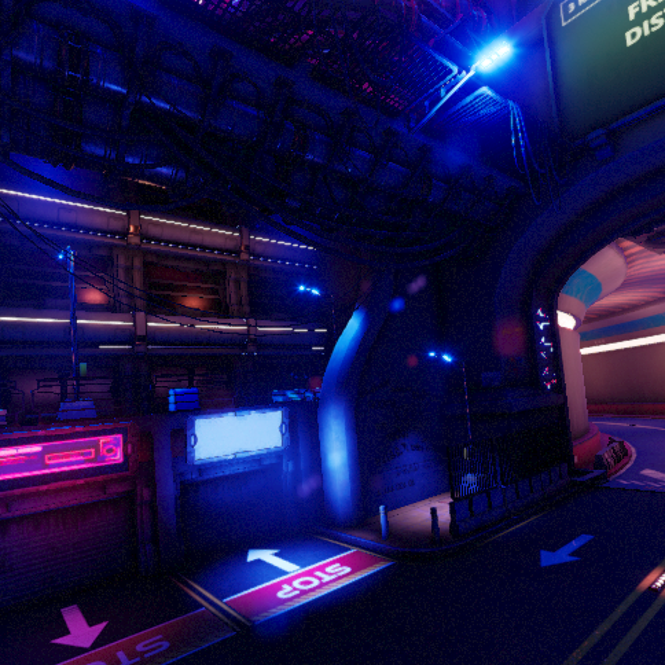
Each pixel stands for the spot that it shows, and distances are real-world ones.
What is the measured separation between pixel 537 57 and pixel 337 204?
10.9 meters

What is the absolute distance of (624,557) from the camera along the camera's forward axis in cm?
1045

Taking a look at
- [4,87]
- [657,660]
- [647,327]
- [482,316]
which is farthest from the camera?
[647,327]

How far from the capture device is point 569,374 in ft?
77.2

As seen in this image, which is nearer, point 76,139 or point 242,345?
point 76,139

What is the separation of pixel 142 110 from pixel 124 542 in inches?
472

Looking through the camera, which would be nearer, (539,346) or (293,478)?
(293,478)

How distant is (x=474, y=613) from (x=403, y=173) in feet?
40.9

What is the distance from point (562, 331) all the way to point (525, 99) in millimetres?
11976

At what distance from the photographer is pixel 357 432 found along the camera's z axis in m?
16.6

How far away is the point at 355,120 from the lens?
41.4ft

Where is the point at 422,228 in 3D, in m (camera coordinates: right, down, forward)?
(3.41, -3.77, 16.47)

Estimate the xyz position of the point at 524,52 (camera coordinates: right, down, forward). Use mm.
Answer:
(7687, -10989, 17871)

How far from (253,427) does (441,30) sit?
52.9 feet

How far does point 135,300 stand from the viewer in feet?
66.2

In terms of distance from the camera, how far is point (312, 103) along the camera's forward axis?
11.9 meters

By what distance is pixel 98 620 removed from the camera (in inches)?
419

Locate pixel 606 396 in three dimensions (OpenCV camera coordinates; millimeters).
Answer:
(33539, 7864, 50331)

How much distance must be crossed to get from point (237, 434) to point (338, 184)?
8.90 metres

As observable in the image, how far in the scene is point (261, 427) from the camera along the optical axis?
15.9 meters

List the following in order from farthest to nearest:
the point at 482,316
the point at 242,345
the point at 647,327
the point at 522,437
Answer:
1. the point at 647,327
2. the point at 242,345
3. the point at 482,316
4. the point at 522,437

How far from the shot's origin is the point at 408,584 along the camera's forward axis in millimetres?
10445

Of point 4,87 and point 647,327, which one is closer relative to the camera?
point 4,87
